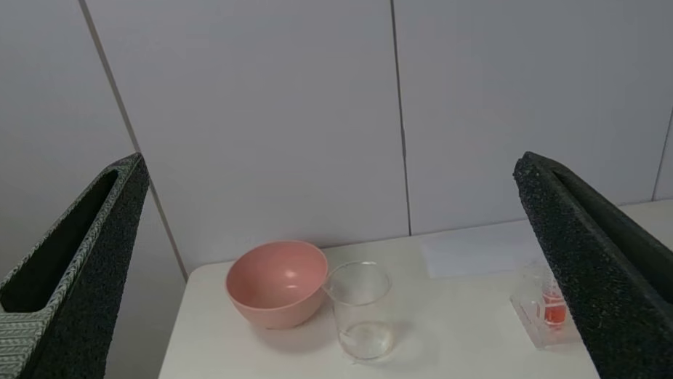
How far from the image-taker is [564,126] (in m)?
0.723

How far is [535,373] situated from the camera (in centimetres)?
55.7

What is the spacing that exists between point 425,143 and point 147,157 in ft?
1.400

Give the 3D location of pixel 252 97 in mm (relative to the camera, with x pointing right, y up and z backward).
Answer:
(-122, 133, -665)

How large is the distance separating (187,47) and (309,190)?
28.4cm

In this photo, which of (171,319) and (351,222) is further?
(171,319)

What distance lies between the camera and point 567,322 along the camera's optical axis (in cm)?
57.8

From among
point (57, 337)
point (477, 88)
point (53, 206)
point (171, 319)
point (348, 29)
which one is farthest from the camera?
point (171, 319)

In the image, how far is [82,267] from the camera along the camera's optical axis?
0.079m

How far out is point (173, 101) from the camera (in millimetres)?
659

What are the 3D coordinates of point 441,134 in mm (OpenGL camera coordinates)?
(155, 82, -717)

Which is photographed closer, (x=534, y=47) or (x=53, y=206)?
(x=534, y=47)

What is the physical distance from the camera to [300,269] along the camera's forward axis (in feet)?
2.346

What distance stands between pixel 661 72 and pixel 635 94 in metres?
0.040

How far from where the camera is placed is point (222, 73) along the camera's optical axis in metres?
0.644

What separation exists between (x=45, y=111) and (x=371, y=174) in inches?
19.75

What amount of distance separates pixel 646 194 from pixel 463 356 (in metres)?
0.445

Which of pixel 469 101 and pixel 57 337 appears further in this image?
pixel 469 101

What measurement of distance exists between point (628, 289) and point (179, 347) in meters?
0.665

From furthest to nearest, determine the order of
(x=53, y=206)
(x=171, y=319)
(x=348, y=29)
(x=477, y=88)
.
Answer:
(x=171, y=319), (x=53, y=206), (x=477, y=88), (x=348, y=29)

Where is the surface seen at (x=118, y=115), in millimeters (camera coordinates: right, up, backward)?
(-322, 110, -665)

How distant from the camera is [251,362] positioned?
618 millimetres

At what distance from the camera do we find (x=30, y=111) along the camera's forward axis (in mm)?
654
